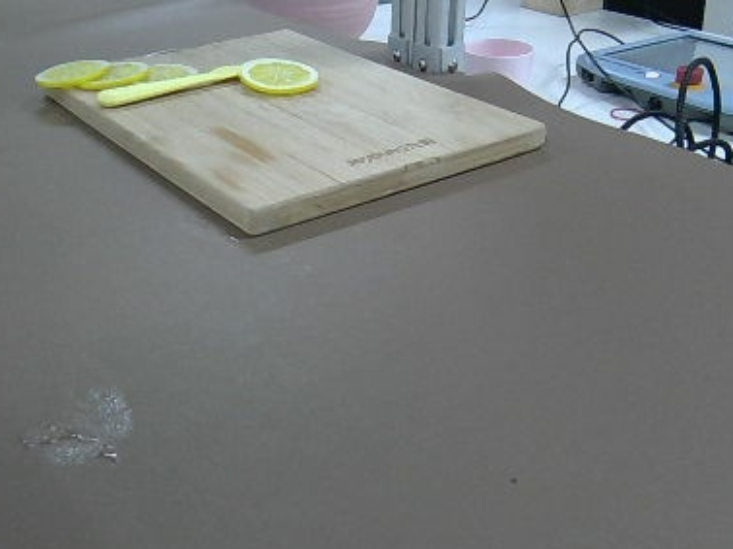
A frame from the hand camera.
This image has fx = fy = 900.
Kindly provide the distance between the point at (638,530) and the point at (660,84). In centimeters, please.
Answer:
79.9
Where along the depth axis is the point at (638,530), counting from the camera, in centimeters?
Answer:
30.9
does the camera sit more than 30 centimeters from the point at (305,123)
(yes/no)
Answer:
Yes.
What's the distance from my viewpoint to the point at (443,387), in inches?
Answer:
15.1
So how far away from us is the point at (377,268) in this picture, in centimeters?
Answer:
47.9
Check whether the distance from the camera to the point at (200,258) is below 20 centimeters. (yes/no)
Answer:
No.
